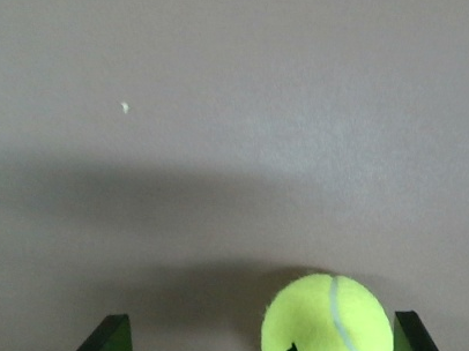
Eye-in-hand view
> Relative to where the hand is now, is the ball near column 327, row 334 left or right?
Right
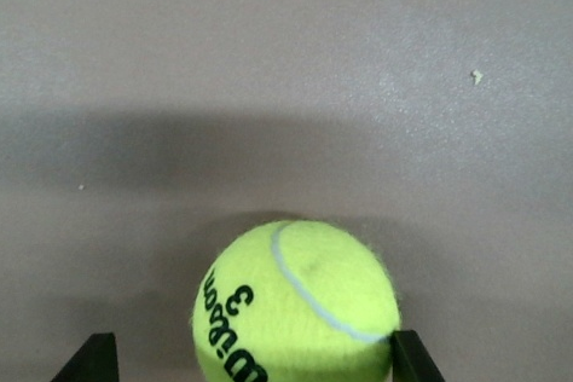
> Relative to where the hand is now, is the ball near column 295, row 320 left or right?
Right
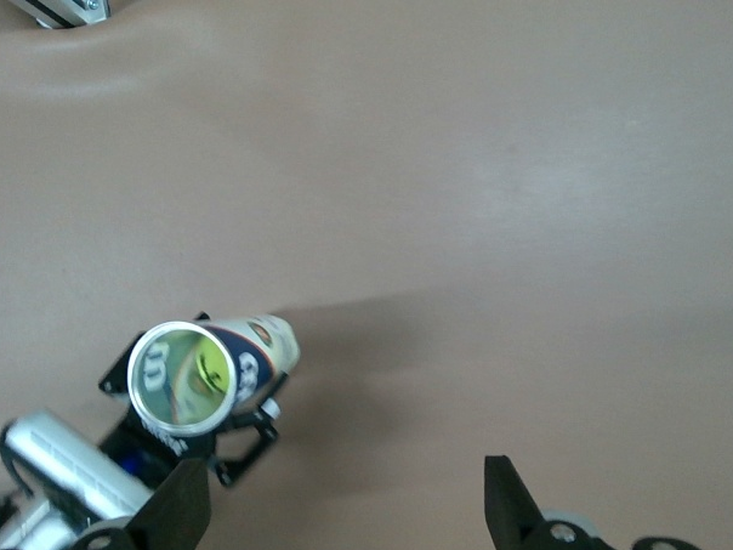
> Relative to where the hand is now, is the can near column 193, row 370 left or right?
Left
